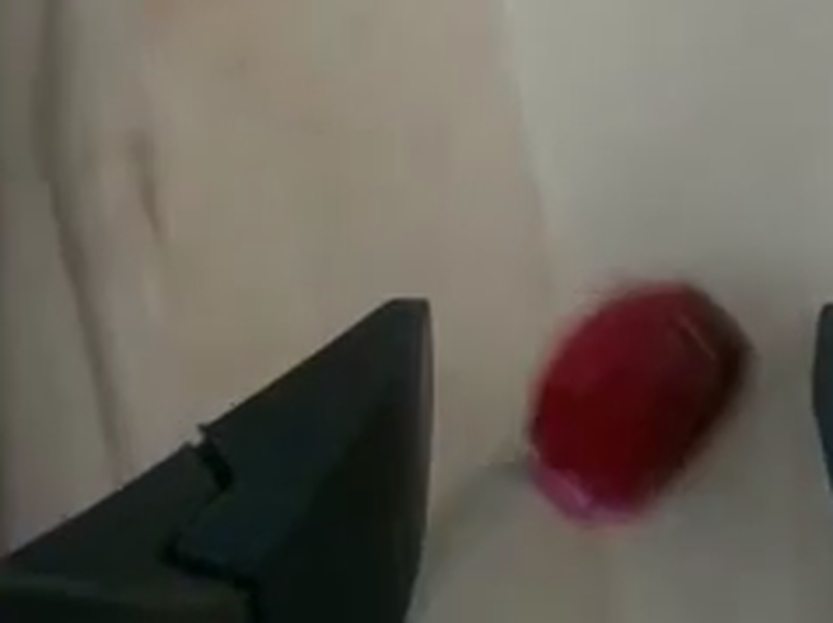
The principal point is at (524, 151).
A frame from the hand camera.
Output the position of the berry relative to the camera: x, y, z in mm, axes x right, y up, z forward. [10, -23, 104]
